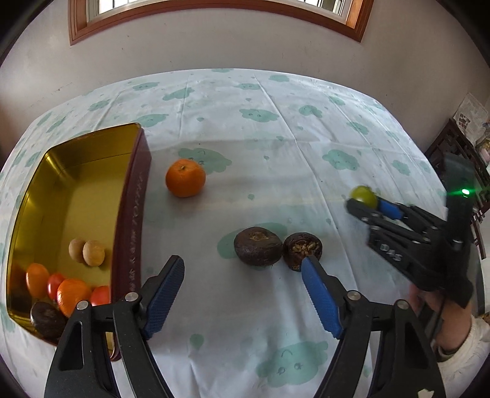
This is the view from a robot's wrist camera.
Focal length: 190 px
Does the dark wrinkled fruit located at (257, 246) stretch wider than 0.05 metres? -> no
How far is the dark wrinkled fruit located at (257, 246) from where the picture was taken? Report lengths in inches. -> about 5.7 inches
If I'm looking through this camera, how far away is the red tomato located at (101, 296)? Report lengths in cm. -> about 10.5 centimetres
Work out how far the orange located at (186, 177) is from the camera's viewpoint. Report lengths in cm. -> about 17.1 centimetres
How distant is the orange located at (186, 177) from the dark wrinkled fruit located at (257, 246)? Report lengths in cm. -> about 9.1 centimetres
